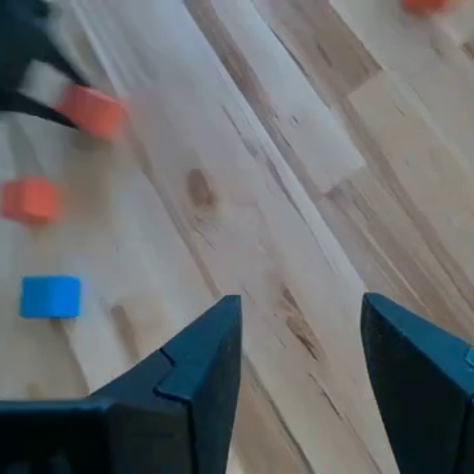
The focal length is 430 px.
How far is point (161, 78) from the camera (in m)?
0.347
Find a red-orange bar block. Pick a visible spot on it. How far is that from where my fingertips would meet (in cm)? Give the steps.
Where the fingertips would meet: pixel (306, 311), depth: about 10.9 cm
Red-orange bar block: pixel (28, 206), depth: about 33.9 cm
Forward = object depth - fingertip depth = 33.9 - 10.9 = 23.0 cm
Right of the fingertips: about -20.0 cm
Down from the fingertips: about -4.5 cm
Distance = sqrt(forward^2 + right^2 + down^2) = sqrt(23.0^2 + (-20.0)^2 + (-4.5)^2) = 30.8 cm
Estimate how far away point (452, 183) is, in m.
0.261
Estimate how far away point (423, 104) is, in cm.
27.4
